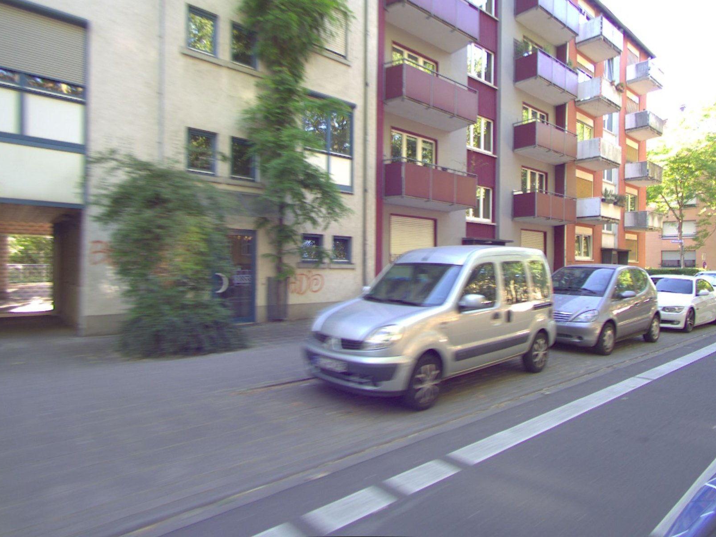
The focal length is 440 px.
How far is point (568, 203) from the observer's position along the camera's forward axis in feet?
64.1

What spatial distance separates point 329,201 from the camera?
9817 millimetres

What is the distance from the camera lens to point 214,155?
839cm

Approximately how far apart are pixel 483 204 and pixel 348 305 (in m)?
14.2

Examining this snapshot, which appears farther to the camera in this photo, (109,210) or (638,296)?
(638,296)

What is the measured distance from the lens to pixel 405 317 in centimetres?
463

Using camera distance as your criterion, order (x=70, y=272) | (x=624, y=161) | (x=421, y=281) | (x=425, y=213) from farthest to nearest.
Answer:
(x=624, y=161) → (x=425, y=213) → (x=70, y=272) → (x=421, y=281)

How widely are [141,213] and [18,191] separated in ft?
9.45

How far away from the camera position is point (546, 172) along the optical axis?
20.7m

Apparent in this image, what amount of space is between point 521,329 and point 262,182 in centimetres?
717

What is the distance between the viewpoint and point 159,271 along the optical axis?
7.79 meters

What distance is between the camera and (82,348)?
7225 millimetres

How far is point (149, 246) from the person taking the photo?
23.2ft

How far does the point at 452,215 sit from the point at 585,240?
10.1 m

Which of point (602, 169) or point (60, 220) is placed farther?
point (602, 169)

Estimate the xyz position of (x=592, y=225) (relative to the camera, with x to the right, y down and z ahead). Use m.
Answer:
(12.06, -2.13, 22.74)

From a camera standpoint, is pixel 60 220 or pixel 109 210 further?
pixel 60 220

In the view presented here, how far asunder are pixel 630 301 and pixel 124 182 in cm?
913

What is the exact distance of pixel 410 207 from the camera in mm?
14814

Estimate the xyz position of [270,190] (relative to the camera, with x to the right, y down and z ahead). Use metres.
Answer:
(-2.13, -1.85, 10.92)

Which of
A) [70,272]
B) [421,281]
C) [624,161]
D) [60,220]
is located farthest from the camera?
[624,161]

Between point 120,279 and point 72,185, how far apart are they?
2293 mm

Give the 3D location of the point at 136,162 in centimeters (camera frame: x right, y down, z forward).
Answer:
(-369, -170, 742)
